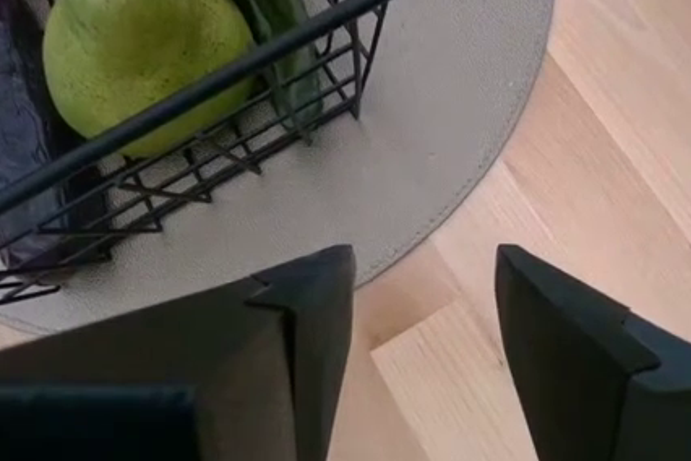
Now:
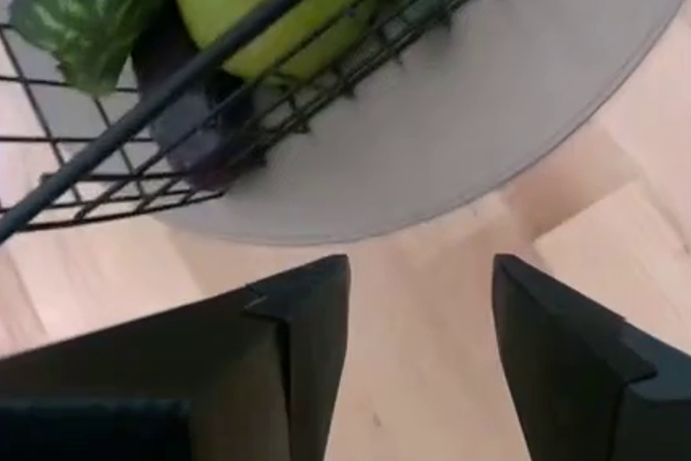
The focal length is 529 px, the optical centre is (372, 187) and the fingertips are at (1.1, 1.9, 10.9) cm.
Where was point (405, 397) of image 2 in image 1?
out of view
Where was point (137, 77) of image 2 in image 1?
out of view
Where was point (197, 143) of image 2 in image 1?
[36, 239]
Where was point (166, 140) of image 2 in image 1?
[3, 235]
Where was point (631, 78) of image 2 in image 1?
[462, 206]
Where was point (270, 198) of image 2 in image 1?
[113, 297]
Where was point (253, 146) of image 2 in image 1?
[100, 242]
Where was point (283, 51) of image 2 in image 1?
[153, 152]
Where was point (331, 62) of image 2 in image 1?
[195, 167]
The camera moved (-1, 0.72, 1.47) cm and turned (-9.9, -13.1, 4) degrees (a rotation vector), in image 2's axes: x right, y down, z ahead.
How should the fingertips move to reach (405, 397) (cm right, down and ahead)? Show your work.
Match in image 1: out of view, so can't triangulate
Estimated depth ≈ 22.5 cm
Right of the camera = (x - centre x) · depth / focal length = (405 - 372) · 22.5 / 529 = 1.4 cm
Down from the camera = (y - centre y) · depth / focal length = (397 - 187) · 22.5 / 529 = 8.9 cm
From the fingertips = (right, down, depth) - fingertips = (1.4, 8.9, 22.5) - (1.1, 1.9, 10.9) = (0.3, 7.0, 11.6) cm
Is that point where the fingertips would close? no
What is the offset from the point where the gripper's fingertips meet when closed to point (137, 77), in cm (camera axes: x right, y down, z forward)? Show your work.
Match in image 1: out of view, so can't triangulate
Estimated depth ≈ 23.3 cm
Right of the camera = (x - centre x) · depth / focal length = (137 - 372) · 23.3 / 529 = -10.4 cm
Down from the camera = (y - centre y) · depth / focal length = (77 - 187) · 23.3 / 529 = -4.8 cm
From the fingertips = (right, down, depth) - fingertips = (-10.4, -4.8, 23.3) - (1.1, 1.9, 10.9) = (-11.5, -6.7, 12.4) cm
Is that point where the fingertips would close? no
